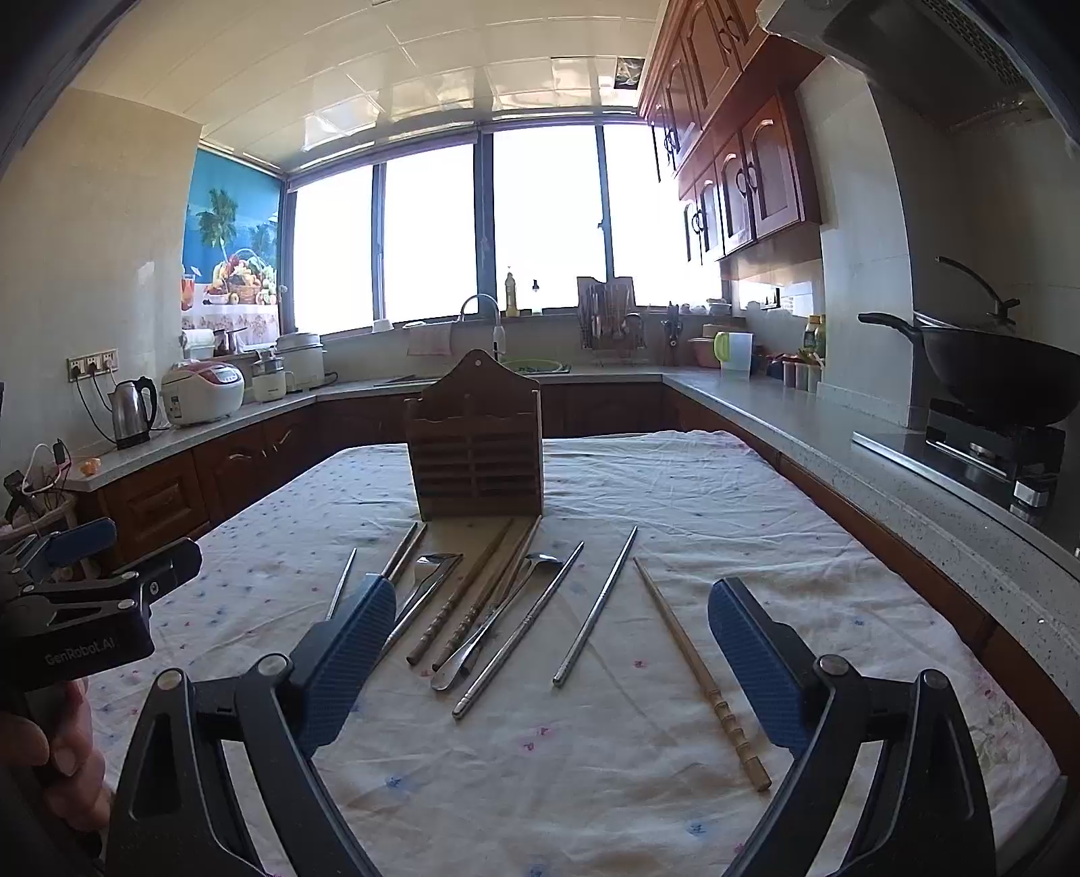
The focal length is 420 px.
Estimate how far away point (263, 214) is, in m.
1.742
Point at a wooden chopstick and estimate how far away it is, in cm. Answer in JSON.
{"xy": [759, 778], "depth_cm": 13.5}
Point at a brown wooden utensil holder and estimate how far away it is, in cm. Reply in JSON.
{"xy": [474, 424], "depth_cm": 43.0}
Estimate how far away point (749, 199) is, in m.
1.010
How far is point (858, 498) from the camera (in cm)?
35.6
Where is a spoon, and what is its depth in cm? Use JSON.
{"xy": [451, 671], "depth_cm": 23.0}
